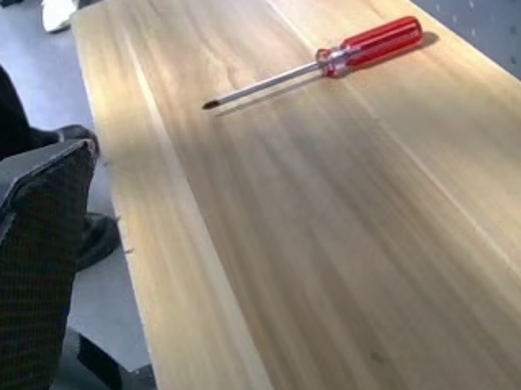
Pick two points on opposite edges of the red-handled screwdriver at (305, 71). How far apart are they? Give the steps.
Real size ≈ 17.9 cm
Edge pixels: (209, 109), (420, 27)
Size in the image = √((420 - 209)² + (109 - 27)²) = 226 px
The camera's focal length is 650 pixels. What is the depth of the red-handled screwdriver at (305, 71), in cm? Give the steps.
Distance from the camera = focal length · real size / size in the image = 650 · 17.9 / 226 = 51.5 cm
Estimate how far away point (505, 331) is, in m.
0.307
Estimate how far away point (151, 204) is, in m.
0.445
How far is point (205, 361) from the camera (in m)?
0.334
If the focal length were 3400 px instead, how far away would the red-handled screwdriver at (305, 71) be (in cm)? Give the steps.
Distance from the camera = focal length · real size / size in the image = 3400 · 17.9 / 226 = 269.3 cm
